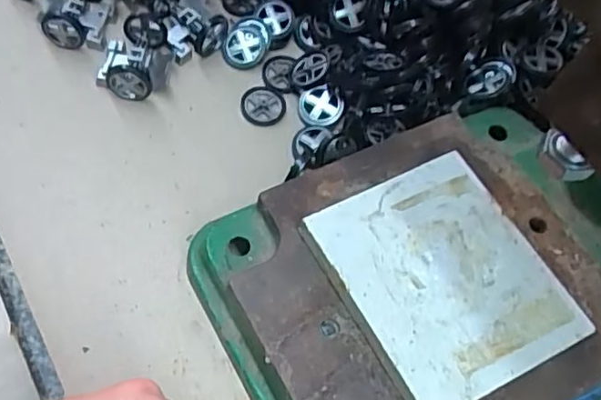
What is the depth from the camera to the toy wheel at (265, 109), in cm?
37.6
